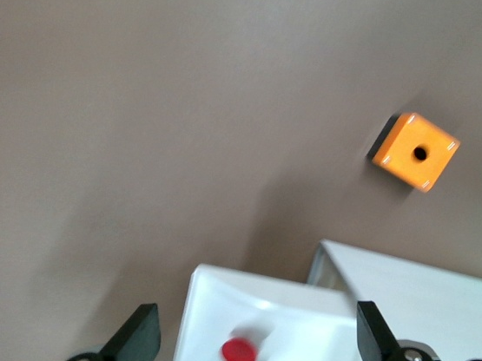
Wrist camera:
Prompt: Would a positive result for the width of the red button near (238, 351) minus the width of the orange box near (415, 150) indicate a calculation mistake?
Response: Yes.

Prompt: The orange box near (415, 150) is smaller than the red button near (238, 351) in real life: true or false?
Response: False.

